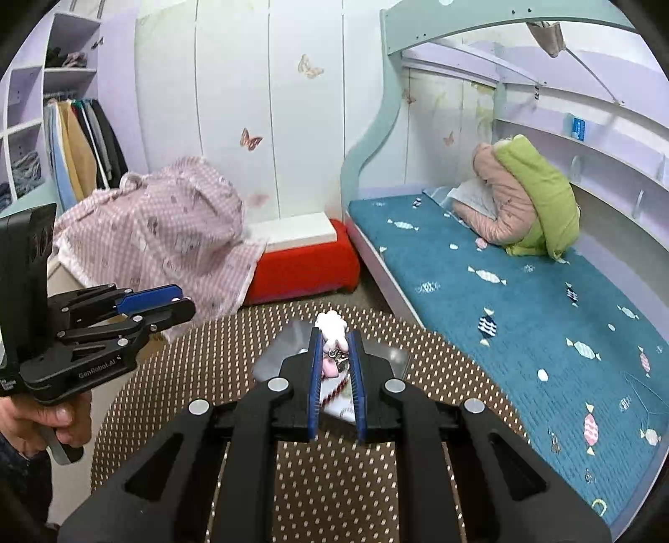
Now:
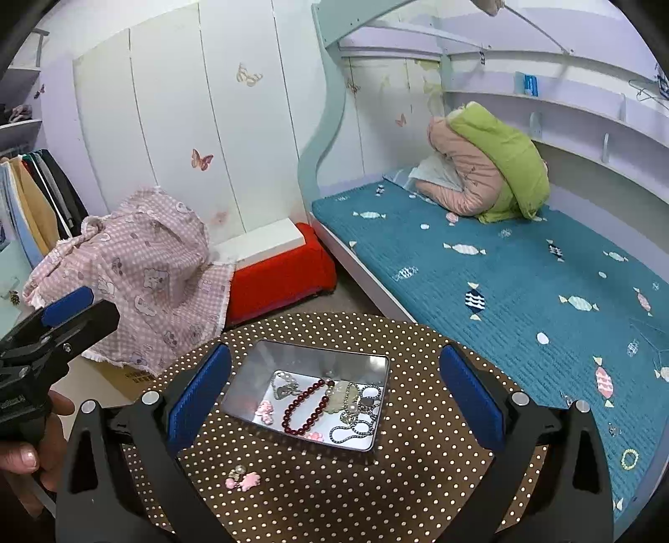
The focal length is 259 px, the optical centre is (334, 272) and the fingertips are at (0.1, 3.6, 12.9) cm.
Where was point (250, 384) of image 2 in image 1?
[277, 358]
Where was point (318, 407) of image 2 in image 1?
[335, 390]
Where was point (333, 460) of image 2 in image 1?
[339, 438]
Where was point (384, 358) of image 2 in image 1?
[407, 354]
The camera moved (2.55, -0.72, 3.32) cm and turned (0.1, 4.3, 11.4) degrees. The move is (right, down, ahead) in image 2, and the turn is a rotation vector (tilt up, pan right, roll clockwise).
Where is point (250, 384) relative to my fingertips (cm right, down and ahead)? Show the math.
Match in image 1: (277, 358)
Lens distortion: too large to triangulate
Estimated depth ≈ 25.0 cm
Right of the camera ≈ -9.0 cm
Down from the camera ≈ 12.1 cm
Offset = (right, down, depth) - fingertips = (-9.0, 12.1, 25.0) - (0.1, 3.6, 12.9) = (-9.1, 8.5, 12.1) cm
Between the fingers? no
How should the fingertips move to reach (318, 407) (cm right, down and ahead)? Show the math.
Match in image 1: (335, 390)
Lens distortion: too large to triangulate
Estimated depth ≈ 24.8 cm
Right of the camera ≈ -1.6 cm
Down from the camera ≈ 14.4 cm
Offset = (right, down, depth) - fingertips = (-1.6, 14.4, 24.8) - (0.1, 3.6, 12.9) = (-1.7, 10.8, 11.9) cm
Between the fingers? no
